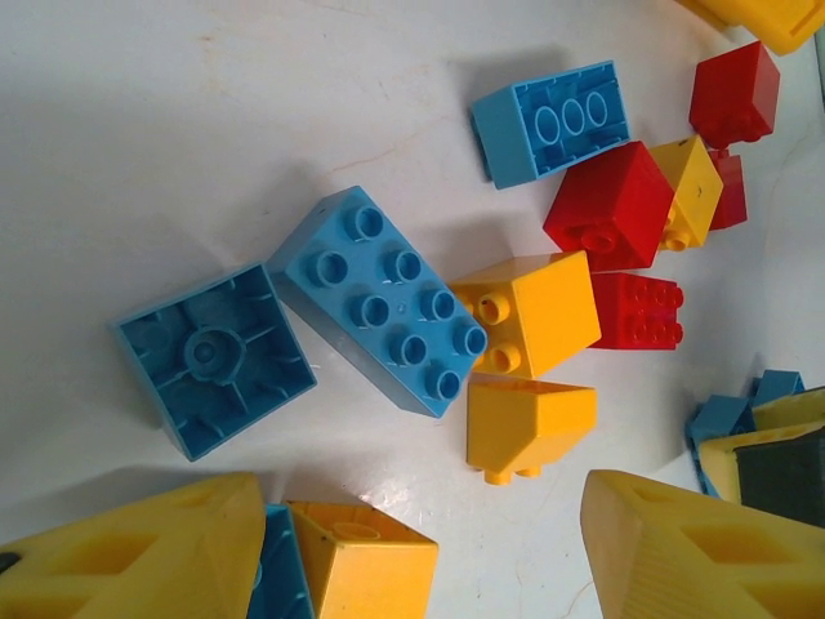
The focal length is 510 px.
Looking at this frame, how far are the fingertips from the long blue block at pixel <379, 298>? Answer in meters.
It's 0.054 metres.

